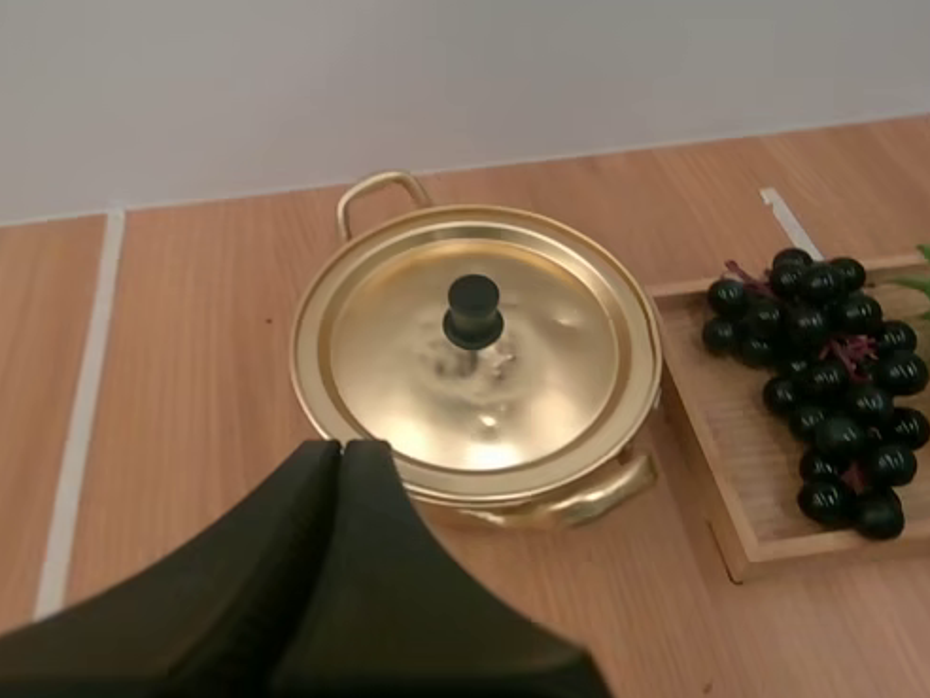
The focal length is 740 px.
From the image, the width of the black knob is estimated at 0.9 in.
A ruler laid along the black knob would read about 1.3 in.
